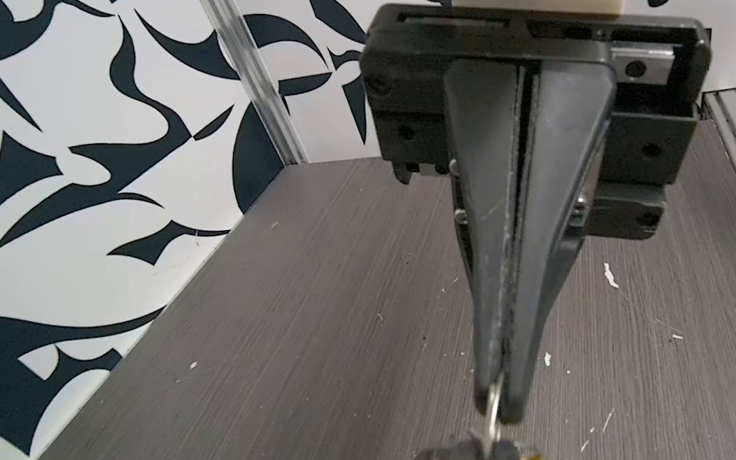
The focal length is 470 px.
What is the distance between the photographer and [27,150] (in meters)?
0.610

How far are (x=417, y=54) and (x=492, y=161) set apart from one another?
38mm

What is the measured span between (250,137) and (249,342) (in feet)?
1.376

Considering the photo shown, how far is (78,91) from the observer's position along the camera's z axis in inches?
25.81

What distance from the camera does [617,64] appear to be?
4.82 inches

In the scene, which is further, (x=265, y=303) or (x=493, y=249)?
(x=265, y=303)

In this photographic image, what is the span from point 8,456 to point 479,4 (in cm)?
64.5

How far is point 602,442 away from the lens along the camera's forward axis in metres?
0.332

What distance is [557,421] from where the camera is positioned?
358mm

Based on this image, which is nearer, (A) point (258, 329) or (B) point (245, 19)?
(A) point (258, 329)

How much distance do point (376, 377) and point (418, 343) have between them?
5.0 cm

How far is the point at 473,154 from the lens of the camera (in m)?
0.111

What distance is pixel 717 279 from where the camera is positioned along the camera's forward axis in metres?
0.383

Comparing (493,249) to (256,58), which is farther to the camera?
(256,58)

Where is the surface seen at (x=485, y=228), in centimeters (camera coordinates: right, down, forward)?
(2.7, 0.0, 10.4)

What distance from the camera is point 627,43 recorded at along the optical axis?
0.123 metres

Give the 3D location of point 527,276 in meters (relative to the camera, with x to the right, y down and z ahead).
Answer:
(0.035, 0.010, 0.098)

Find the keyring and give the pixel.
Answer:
(493, 409)
